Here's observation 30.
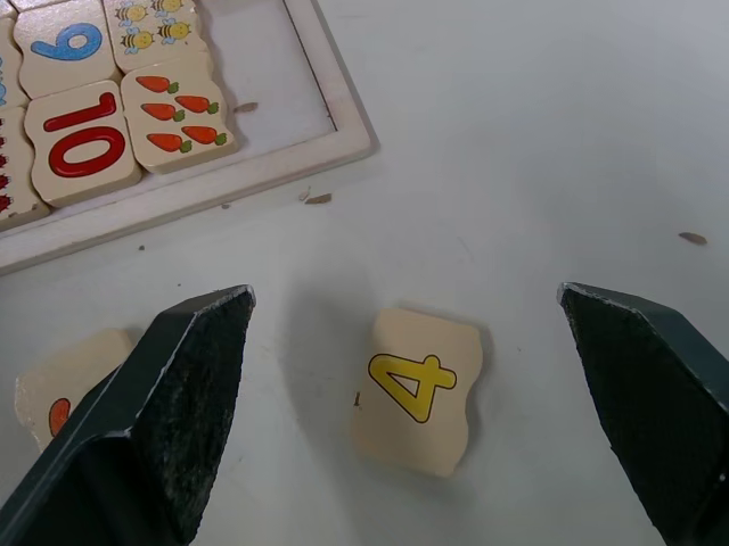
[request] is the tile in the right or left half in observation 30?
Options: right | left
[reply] left
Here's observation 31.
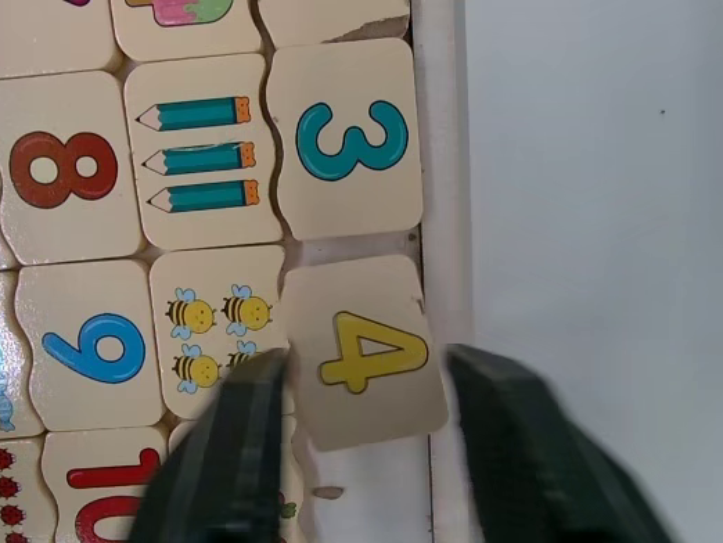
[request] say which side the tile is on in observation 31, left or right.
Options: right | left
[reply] left
